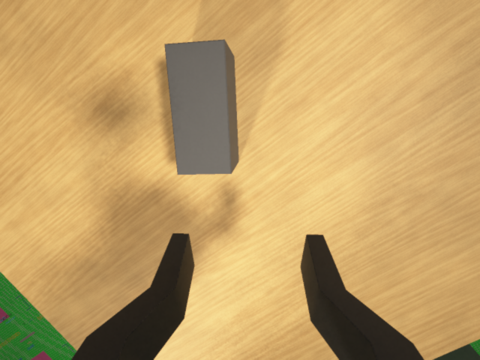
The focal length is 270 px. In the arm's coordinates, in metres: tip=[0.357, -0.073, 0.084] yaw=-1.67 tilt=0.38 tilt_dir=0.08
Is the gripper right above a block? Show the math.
Block: pixel (203, 106)
Spot straight below the gripper: (255, 191)
Error right in the picture ≈ -0.028 m
Error up in the picture ≈ 0.062 m
Picture right, in the arm's axes = (cos(yaw), sin(yaw)) = (cos(-1.67), sin(-1.67)) = (-0.099, -0.995)
Picture up, in the arm's axes = (-sin(yaw), cos(yaw)) = (0.995, -0.099)
Move = error right × picture right + error up × picture up = -0.028 × (-0.099, -0.995) + 0.062 × (0.995, -0.099) = (0.064, 0.022) m
New position = tip + move = (0.357, -0.073) + (0.064, 0.022) = (0.421, -0.051) m
Length of the move = √(0.064² + 0.022²) = 0.068 m
Lined up (within 0.02 m)? 0.068 ≥ 0.02, so no
